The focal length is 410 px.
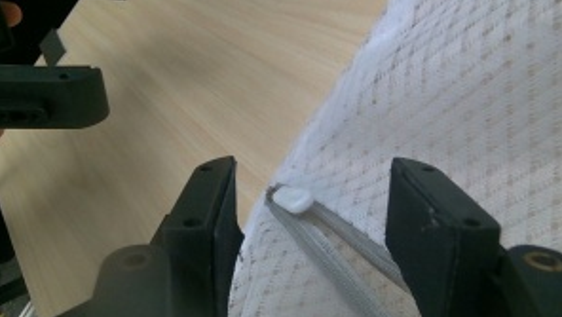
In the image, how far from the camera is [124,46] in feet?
0.94

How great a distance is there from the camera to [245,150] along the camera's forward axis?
0.20 metres

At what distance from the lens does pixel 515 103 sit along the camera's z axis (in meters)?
0.13

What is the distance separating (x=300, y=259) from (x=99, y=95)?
97mm

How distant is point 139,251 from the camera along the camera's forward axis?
71 mm

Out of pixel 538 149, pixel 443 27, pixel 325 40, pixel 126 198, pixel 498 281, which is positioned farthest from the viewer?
pixel 126 198

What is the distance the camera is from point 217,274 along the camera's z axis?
0.08m

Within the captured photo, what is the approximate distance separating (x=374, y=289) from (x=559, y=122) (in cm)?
7.8

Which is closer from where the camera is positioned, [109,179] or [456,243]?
[456,243]

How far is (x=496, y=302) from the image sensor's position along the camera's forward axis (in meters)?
0.07

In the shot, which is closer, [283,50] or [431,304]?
[431,304]

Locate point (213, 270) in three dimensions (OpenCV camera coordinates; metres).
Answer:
(-0.012, 0.020, 0.074)

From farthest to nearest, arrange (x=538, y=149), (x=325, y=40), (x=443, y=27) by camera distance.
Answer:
(x=325, y=40) → (x=443, y=27) → (x=538, y=149)

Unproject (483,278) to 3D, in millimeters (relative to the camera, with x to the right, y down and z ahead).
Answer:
(34, 20, 69)

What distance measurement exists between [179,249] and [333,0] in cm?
16.0

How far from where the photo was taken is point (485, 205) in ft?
0.43

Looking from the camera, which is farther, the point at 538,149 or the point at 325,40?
the point at 325,40

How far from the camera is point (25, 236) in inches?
10.65

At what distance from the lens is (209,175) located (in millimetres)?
94

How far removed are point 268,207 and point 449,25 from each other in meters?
0.10

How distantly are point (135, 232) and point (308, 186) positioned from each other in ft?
0.34

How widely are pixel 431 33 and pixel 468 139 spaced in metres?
0.04

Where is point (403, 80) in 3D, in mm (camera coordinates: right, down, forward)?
(47, -30, 160)
